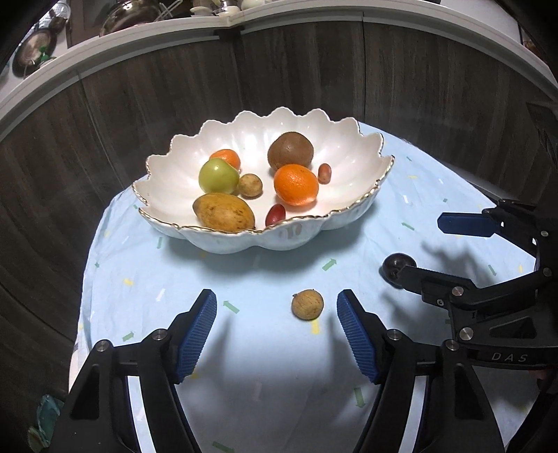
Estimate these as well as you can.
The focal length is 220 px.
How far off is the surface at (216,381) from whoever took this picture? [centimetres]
11.9 centimetres
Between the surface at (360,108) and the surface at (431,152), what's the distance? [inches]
7.9 inches
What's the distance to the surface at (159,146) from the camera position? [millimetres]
424 millimetres
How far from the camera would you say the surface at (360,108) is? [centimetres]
41.9 centimetres
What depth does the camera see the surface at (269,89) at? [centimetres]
50.5 centimetres
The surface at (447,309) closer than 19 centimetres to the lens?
yep
